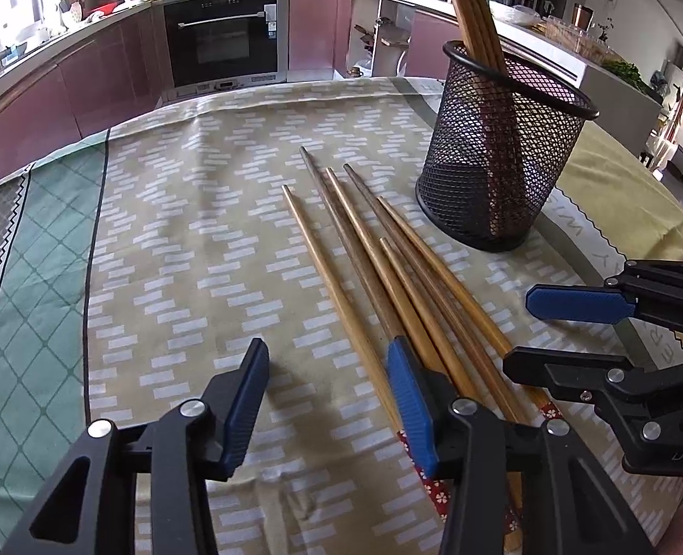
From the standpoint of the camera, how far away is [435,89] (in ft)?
0.974

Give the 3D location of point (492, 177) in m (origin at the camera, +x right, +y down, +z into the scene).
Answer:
(0.075, -0.048, 0.144)

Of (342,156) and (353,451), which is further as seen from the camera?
(342,156)

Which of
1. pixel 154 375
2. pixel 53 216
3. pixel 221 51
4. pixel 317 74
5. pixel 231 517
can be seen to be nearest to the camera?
pixel 231 517

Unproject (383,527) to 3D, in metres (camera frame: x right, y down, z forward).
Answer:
(0.016, 0.089, 0.090)

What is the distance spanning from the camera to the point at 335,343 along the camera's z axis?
0.134 m

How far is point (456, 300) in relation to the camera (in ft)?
0.497

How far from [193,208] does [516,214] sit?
7.11 inches

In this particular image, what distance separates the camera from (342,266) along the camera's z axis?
158mm

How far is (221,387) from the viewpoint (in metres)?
0.087

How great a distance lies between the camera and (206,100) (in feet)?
0.759

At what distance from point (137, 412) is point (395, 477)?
0.102 m

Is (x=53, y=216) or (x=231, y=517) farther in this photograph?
(x=53, y=216)

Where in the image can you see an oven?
(225, 33)

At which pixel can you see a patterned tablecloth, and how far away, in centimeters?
(198, 215), 16.9 centimeters

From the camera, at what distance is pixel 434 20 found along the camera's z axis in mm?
876

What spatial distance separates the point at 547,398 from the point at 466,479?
0.094 m

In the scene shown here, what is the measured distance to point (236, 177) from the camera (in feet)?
0.635

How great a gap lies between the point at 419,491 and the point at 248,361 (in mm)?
78

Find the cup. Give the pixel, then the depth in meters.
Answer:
(467, 175), 0.153 meters
